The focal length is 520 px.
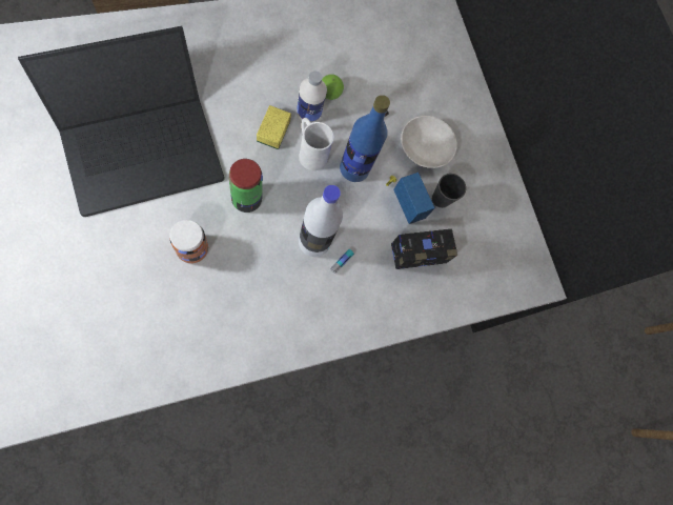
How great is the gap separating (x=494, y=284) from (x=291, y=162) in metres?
0.576

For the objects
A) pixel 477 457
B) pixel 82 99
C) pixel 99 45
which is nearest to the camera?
pixel 99 45

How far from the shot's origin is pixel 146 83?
117.8 cm

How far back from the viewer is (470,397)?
1799 millimetres

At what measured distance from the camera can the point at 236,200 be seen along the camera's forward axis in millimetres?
1161

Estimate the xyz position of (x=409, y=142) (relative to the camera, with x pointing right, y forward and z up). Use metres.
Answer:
(0.186, 1.331, 0.280)

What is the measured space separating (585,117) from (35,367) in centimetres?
125.6

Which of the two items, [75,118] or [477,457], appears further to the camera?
[477,457]

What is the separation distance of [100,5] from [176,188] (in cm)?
118.5

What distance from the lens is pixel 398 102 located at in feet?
4.480

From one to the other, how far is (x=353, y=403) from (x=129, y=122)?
43.27 inches

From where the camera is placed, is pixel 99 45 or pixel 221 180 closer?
pixel 99 45

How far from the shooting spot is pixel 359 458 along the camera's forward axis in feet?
5.550

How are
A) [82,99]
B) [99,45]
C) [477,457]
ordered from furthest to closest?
[477,457], [82,99], [99,45]

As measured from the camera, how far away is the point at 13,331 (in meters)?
1.079

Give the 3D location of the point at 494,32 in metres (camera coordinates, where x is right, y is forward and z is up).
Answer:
(0.410, 1.350, 0.570)

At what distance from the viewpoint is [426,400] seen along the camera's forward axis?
177.4 centimetres

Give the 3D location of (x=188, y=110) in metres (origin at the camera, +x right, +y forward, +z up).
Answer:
(-0.356, 1.258, 0.341)

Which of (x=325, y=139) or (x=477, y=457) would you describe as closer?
(x=325, y=139)

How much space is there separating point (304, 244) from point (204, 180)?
11.22 inches

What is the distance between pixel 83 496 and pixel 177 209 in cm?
97.2

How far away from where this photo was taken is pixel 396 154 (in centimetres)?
132.3

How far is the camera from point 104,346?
1.097 metres
